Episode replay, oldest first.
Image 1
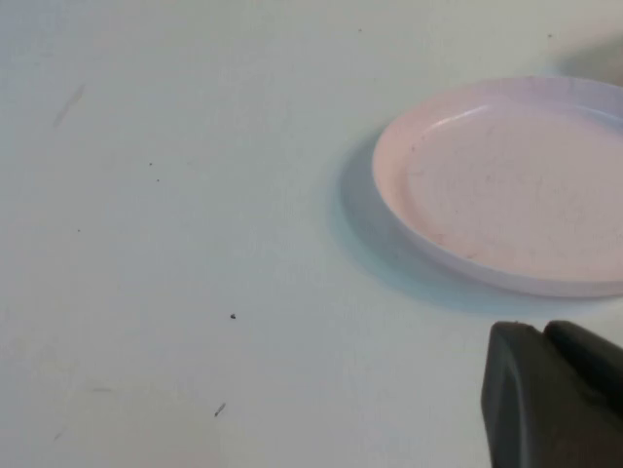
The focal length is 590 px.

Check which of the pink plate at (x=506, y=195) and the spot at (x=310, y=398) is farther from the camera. the pink plate at (x=506, y=195)
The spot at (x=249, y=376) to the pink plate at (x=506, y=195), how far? 6.8 inches
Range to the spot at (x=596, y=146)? 13.6 inches
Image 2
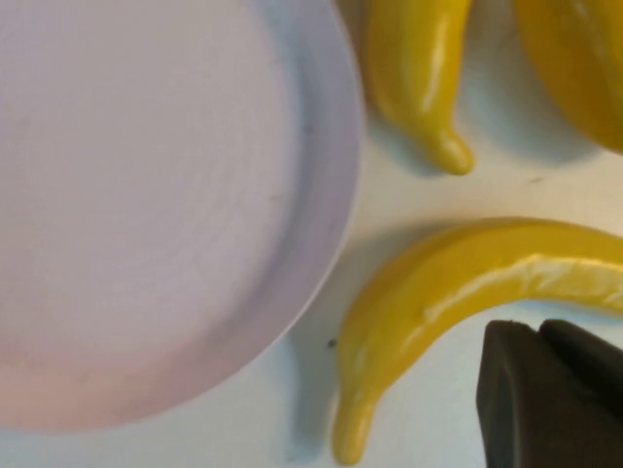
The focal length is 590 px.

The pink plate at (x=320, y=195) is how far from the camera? 8.9 inches
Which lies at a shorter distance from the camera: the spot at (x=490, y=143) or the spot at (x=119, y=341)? the spot at (x=119, y=341)
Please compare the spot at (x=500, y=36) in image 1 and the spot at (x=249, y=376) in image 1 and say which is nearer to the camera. the spot at (x=249, y=376) in image 1
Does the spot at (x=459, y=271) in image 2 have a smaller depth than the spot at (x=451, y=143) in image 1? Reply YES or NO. YES
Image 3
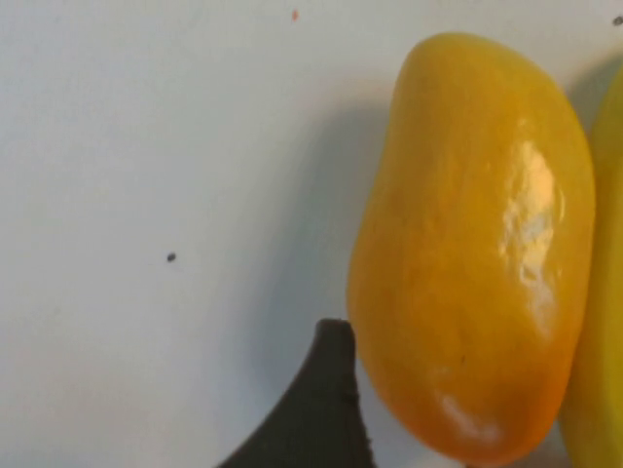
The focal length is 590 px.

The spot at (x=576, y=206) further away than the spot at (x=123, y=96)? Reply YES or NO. NO
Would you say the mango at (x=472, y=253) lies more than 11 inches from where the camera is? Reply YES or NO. NO
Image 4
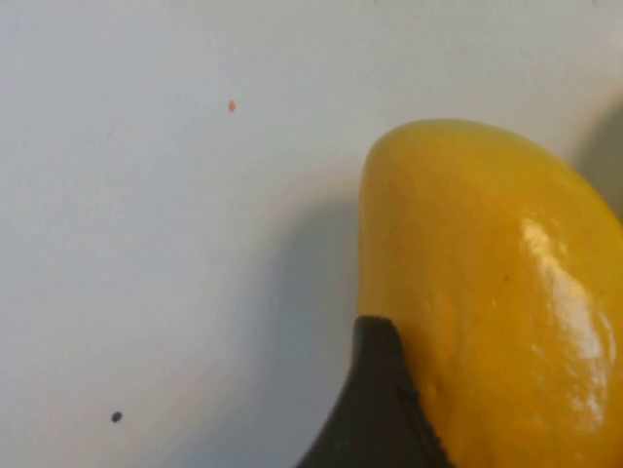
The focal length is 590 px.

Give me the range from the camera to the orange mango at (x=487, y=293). 4.2 inches
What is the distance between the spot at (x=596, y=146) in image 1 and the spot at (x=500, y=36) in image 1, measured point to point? 6.5 inches
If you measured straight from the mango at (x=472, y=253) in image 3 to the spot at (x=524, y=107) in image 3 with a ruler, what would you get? 1.5 inches
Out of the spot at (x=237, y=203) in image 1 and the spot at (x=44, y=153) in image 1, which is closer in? the spot at (x=237, y=203) in image 1
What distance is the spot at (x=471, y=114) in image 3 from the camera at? 5.8 inches
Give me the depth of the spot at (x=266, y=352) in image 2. 8.3 inches
